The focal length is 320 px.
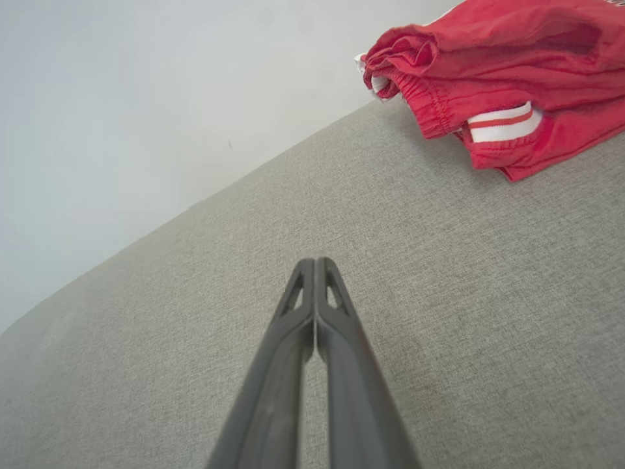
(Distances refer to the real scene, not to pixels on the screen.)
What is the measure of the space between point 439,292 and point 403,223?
0.060 meters

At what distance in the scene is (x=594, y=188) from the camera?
161mm

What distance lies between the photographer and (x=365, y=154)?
29.9cm

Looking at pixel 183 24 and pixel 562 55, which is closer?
pixel 562 55

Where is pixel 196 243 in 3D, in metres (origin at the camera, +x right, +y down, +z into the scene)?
(-0.124, 0.010, 0.346)

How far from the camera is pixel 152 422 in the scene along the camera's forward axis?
0.658 feet

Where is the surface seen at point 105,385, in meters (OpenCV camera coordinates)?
(-0.166, 0.121, 0.248)

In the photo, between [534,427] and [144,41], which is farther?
[144,41]

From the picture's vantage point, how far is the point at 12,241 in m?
0.693

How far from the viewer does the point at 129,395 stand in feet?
0.745

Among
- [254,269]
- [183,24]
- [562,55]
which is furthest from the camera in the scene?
[183,24]

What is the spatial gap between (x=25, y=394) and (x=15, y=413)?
1.9 cm

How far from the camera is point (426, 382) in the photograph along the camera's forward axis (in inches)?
5.48

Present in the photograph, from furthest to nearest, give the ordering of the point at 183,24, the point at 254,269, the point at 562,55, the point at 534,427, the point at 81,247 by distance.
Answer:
the point at 81,247 > the point at 183,24 > the point at 254,269 > the point at 562,55 > the point at 534,427

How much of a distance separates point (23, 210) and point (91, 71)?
0.334 m

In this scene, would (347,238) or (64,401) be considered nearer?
(347,238)

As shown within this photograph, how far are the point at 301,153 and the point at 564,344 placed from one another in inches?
13.05

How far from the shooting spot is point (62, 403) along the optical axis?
10.32 inches

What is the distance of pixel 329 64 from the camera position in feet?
1.839

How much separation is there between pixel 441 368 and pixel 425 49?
17.2 centimetres

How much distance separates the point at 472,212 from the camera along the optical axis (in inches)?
7.44

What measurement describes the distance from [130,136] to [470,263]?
627 mm

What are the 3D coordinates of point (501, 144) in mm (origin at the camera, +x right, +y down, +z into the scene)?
(104, -50, 173)
